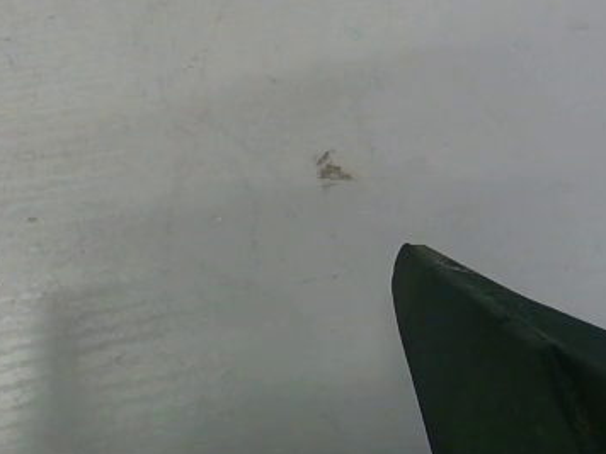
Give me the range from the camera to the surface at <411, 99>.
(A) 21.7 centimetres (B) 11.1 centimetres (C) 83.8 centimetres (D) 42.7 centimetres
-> A
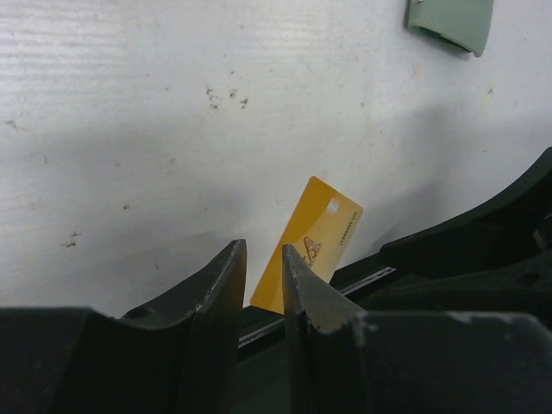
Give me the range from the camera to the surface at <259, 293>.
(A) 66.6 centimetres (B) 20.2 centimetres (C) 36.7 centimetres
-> B
